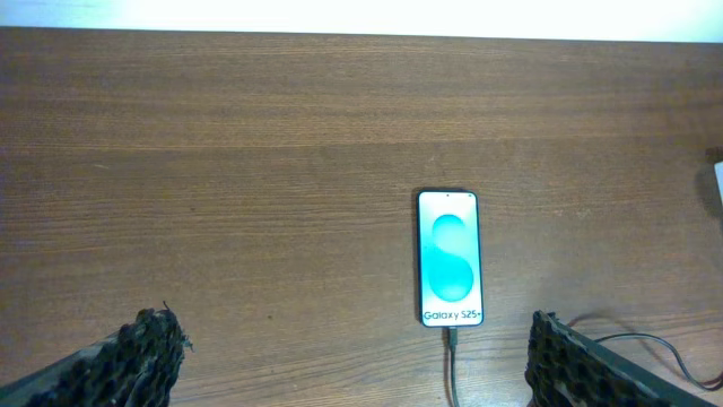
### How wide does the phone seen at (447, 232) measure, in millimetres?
78 mm

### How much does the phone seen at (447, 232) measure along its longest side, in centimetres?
15.9 cm

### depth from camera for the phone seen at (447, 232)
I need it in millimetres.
439 mm

